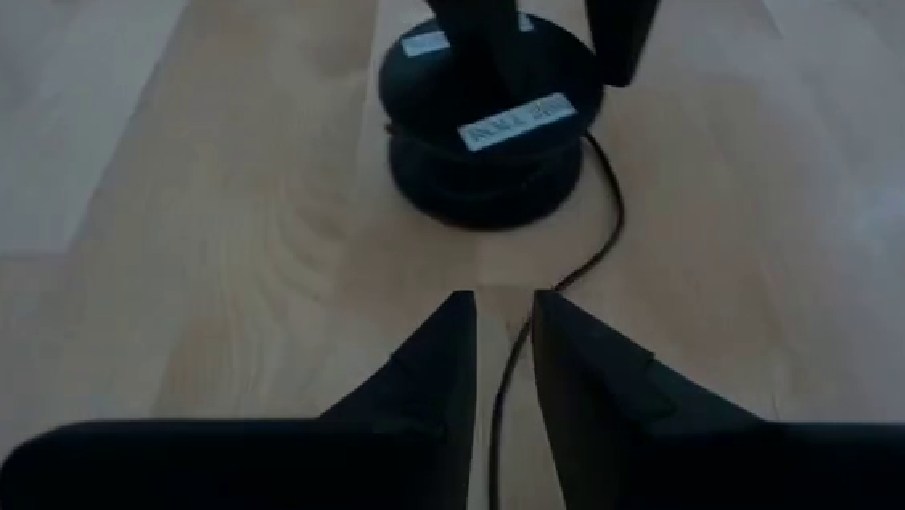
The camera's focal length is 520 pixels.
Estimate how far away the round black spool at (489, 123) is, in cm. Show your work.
Actual size ≈ 5.7 cm
Opposite edges: (390, 127), (591, 120)
Apparent size = √((591 − 390)² + (127 − 120)²) = 201 px
Depth = focal length × actual size ÷ apparent size = 520 × 5.7 ÷ 201 = 14.7 cm
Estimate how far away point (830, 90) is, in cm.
20.3
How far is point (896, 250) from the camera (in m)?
0.164
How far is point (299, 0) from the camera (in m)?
0.233
